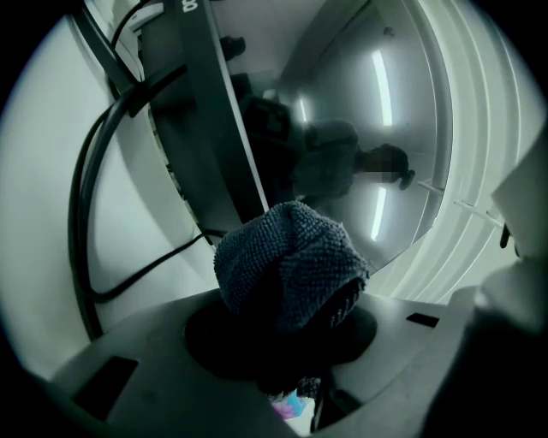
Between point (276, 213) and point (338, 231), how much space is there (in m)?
0.04

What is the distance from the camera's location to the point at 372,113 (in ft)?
1.49

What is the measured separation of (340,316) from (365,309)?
0.02 m

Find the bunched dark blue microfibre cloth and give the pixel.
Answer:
(287,265)

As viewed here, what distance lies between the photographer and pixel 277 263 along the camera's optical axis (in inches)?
3.24

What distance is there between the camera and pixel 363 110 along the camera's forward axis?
45.0cm

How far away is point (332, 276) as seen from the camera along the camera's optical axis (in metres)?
0.06

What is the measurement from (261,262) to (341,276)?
0.158 ft

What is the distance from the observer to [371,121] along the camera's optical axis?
0.48 metres

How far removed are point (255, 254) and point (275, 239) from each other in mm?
16

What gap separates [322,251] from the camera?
0.07 m

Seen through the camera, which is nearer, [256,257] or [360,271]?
[360,271]

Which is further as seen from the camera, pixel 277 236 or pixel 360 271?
pixel 277 236

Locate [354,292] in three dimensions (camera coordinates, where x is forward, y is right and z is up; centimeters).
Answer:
(6.2, 4.6, -4.3)

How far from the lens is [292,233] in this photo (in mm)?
86

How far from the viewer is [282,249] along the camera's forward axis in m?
0.08

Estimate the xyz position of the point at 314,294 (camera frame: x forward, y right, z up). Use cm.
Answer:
(6.2, 2.1, -4.1)
